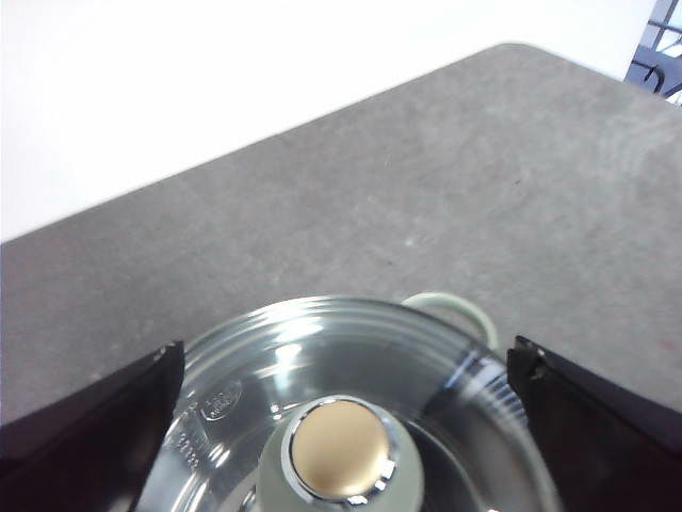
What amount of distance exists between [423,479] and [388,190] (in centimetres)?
37.4

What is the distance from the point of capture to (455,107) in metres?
0.760

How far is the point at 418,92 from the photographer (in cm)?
79.6

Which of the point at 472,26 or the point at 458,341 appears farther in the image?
the point at 472,26

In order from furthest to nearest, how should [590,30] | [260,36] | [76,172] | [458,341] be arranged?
1. [590,30]
2. [260,36]
3. [76,172]
4. [458,341]

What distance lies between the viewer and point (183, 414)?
0.273m

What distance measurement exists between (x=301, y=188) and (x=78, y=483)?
544mm

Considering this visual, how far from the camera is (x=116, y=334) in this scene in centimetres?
45.9

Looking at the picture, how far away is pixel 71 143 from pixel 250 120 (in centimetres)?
22.7

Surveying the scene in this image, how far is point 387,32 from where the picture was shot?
73.7 centimetres

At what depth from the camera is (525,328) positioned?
0.463m

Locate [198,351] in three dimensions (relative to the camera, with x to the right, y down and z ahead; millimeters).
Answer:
(-89, 56, 286)

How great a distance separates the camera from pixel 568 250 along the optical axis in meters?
0.537

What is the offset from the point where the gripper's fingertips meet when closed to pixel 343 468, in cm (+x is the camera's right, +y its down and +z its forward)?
(-0.2, 5.2, 4.9)

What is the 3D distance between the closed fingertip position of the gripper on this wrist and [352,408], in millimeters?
75

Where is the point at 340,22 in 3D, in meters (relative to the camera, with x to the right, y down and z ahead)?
(-0.012, -0.322, 0.671)

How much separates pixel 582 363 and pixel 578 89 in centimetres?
54.4

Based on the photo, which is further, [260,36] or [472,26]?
[472,26]

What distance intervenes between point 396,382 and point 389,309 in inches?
2.00

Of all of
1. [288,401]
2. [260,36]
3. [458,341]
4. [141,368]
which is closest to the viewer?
[141,368]

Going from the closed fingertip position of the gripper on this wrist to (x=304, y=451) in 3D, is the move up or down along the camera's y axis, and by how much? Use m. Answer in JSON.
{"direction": "down", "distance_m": 0.048}

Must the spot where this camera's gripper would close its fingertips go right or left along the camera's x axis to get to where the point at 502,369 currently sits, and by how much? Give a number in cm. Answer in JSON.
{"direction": "right", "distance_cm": 8.8}

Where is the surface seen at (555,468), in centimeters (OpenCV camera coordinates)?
(4.7, 4.9, 11.1)

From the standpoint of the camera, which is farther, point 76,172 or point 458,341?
point 76,172

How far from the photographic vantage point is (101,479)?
9.4cm

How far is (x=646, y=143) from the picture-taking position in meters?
0.684

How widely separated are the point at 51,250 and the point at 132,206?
0.328 feet
